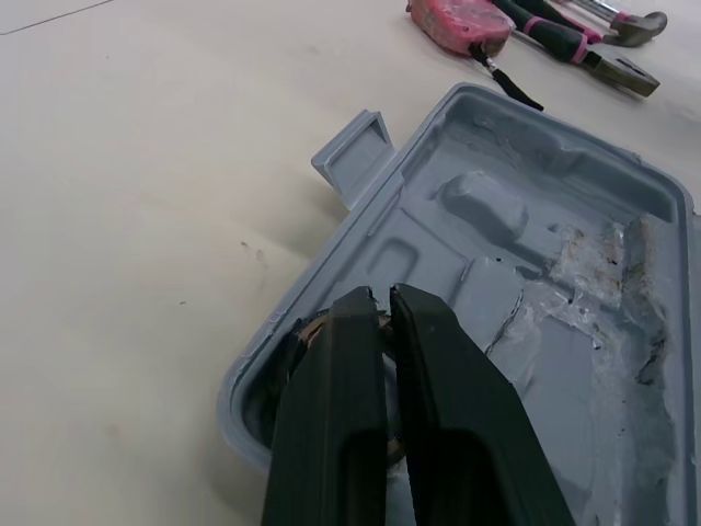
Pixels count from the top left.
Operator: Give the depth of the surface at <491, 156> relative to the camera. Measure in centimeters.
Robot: About 21.4 centimeters.
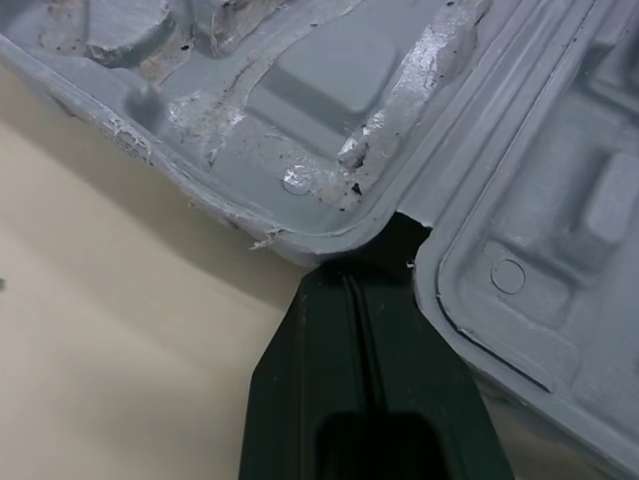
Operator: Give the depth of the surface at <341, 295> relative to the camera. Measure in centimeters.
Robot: About 7.4 centimeters.
